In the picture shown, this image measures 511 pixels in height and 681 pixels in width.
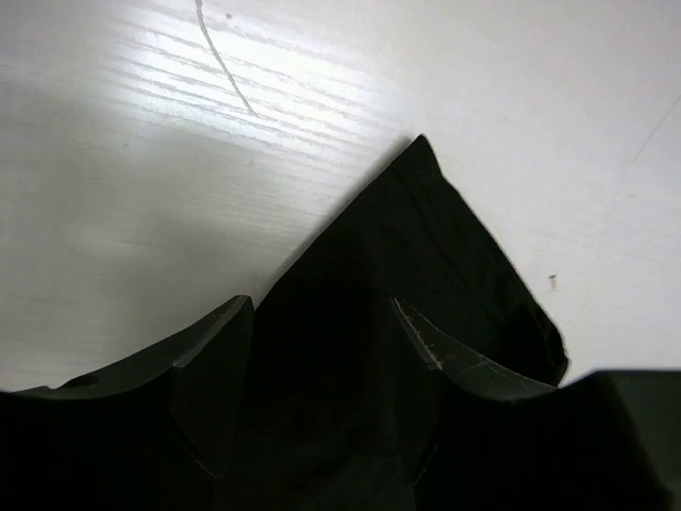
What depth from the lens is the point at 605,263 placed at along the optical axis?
0.223 meters

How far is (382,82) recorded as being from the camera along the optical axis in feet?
0.519

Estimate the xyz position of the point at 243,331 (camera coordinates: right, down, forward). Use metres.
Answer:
(-0.029, 0.024, 0.136)

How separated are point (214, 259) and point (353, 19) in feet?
0.330

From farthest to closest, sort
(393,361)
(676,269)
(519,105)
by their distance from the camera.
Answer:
(676,269), (519,105), (393,361)

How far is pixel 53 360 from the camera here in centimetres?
14.9

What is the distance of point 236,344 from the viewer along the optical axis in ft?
0.414

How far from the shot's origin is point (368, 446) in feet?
0.659

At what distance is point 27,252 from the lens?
0.137m

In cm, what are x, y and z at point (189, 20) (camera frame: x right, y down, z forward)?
(-4.6, -7.7, 13.3)

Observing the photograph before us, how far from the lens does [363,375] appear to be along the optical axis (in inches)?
7.49

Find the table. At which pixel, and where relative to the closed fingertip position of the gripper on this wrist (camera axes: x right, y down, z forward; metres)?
[160,160], offset (-0.053, -0.051, -0.007)

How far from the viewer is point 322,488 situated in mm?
200

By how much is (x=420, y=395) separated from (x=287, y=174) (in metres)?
0.098

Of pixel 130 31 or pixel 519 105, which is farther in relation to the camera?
pixel 519 105

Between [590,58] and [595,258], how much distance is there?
0.099 metres

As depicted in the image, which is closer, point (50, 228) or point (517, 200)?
point (50, 228)

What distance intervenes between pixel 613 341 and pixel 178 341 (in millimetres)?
248
